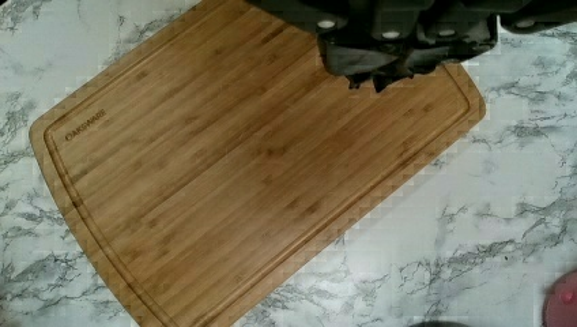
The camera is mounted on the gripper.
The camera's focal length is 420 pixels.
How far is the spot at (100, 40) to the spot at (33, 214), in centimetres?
20.2 cm
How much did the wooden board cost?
The photo doesn't show what the board cost, so I can't tell.
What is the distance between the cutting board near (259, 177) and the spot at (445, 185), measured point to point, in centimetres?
19.1 cm
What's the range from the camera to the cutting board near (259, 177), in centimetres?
42.3 cm
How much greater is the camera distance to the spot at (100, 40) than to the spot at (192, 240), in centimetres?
6.2 cm
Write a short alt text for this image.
A wooden cutting board on a white marble-patterned surface, seen from above with a dark gripper at the top.
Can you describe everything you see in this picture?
A wooden board with rounded corners and a groove around its edge lies at an angle on a white surface with grey marble-like veins. Dark gripper parts reach in from the top of the view. A bit of a reddish-pink object shows in the bottom right corner, and a dark edge is just visible at the bottom.
